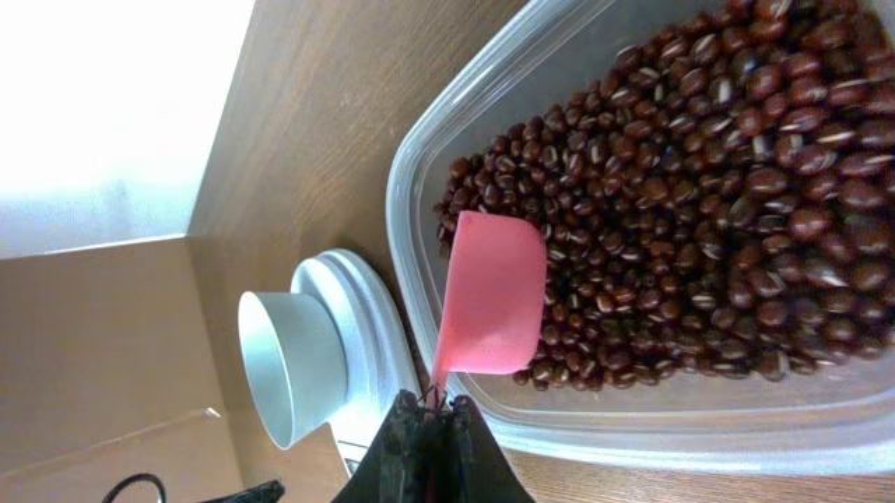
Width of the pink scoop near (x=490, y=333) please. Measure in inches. around 1.0 inches
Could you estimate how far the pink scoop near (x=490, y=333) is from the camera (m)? around 0.107 meters
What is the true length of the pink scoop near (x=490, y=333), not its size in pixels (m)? around 0.040 meters
